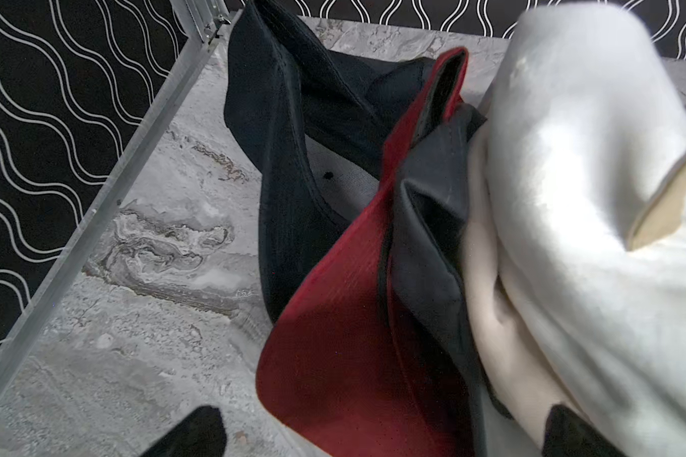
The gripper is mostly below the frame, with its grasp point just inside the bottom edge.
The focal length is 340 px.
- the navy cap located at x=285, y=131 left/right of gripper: Left
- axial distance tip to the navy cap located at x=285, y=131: 0.11 metres
